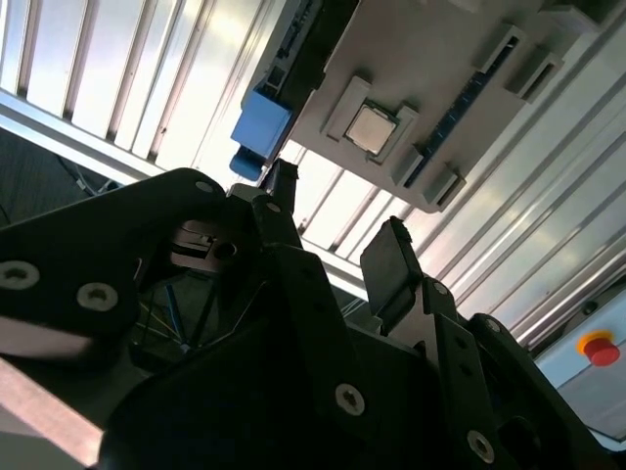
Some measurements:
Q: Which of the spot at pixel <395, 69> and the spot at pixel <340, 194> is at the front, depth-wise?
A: The spot at pixel <395, 69>.
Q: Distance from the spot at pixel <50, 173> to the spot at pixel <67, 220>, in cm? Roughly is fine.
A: 149 centimetres.
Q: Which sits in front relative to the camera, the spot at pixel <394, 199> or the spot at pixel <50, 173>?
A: The spot at pixel <394, 199>.
